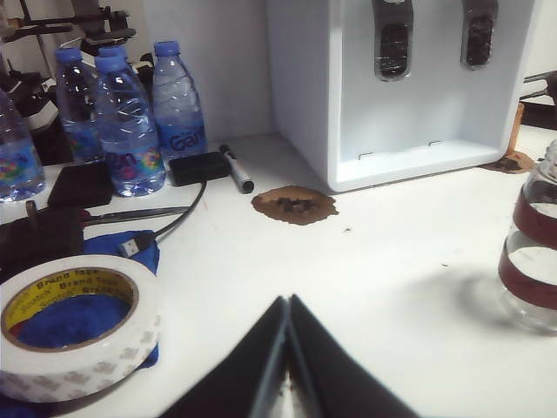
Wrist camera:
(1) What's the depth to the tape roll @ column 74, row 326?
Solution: Roughly 28.1 cm.
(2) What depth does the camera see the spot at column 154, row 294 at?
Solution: Roughly 29.7 cm.
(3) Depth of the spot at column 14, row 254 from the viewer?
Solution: Roughly 32.9 cm.
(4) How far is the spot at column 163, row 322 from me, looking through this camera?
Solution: Roughly 32.2 cm.
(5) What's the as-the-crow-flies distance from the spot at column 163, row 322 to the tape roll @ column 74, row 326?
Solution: Roughly 6.5 cm.
